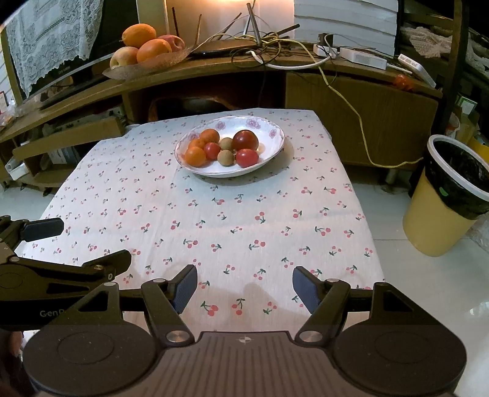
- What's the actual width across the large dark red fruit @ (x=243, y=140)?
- about 1.5 inches
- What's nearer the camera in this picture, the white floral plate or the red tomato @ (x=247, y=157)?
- the red tomato
